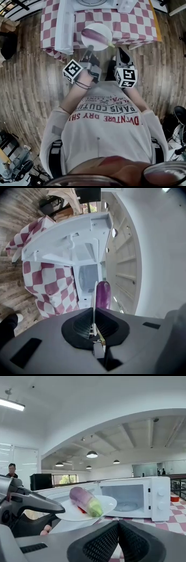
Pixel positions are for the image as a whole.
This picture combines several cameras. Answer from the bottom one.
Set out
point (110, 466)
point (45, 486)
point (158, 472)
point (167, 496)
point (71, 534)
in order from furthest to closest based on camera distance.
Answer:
1. point (110, 466)
2. point (158, 472)
3. point (45, 486)
4. point (167, 496)
5. point (71, 534)

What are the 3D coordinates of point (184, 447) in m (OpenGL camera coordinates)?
(5.972, 1.767, -3.206)

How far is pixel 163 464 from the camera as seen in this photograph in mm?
4017

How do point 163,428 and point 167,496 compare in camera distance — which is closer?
point 167,496

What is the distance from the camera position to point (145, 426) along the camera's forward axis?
10.686 feet

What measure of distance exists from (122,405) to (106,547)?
1.969 meters

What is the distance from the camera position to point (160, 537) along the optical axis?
0.132ft

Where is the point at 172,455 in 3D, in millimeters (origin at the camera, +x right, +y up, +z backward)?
(5098, 1122, -3697)

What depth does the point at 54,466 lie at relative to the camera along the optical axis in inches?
224.68

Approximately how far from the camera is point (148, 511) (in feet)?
1.097

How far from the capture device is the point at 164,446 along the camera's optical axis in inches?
159.45

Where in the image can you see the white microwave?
[136,498]

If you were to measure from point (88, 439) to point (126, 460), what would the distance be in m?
2.925

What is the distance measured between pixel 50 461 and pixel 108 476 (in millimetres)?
4130

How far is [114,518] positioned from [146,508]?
220 mm

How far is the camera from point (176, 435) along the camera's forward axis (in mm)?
2738

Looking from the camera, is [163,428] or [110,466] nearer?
[163,428]

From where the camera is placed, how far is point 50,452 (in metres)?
3.057
